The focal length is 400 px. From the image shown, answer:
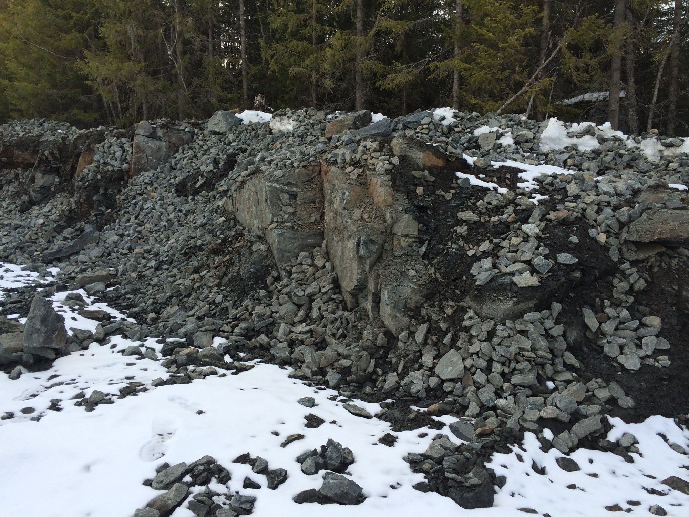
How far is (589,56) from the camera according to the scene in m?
11.9

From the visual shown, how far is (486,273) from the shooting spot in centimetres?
608

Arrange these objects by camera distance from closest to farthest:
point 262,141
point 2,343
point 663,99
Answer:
point 2,343
point 262,141
point 663,99

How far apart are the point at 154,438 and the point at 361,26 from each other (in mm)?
14174

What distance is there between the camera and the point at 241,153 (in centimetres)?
1227

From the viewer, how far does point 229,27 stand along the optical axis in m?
18.1

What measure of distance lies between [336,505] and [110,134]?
54.2ft

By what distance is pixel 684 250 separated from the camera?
584 cm

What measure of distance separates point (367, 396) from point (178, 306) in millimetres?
4985

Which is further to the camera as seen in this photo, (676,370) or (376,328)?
(376,328)

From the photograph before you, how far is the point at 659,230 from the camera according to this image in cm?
585

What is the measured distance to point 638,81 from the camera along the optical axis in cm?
1717

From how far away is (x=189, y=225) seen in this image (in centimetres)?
1116

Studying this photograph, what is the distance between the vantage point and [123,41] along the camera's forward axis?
655 inches

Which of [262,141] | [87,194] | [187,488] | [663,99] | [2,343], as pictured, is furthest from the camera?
[663,99]

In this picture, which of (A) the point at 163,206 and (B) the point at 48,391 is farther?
(A) the point at 163,206

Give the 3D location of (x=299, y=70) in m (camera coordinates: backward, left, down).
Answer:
(-14.44, 1.62, -6.81)

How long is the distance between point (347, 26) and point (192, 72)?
7161 millimetres

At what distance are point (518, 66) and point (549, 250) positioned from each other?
8.85 metres

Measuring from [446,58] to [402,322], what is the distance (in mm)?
12324

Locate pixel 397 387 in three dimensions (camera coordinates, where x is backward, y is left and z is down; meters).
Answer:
(-5.77, -0.77, 1.87)

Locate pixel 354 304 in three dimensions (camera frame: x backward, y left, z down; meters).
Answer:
(-7.25, -0.19, 0.84)

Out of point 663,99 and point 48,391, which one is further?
point 663,99
